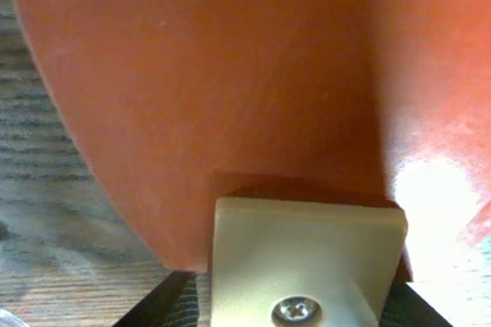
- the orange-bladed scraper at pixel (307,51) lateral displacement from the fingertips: Right 0.005 meters.
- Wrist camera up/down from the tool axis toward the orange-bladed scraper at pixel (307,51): Up.
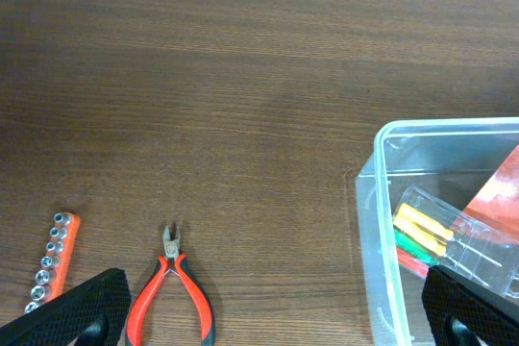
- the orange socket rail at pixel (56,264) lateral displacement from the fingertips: Left 0.198 meters.
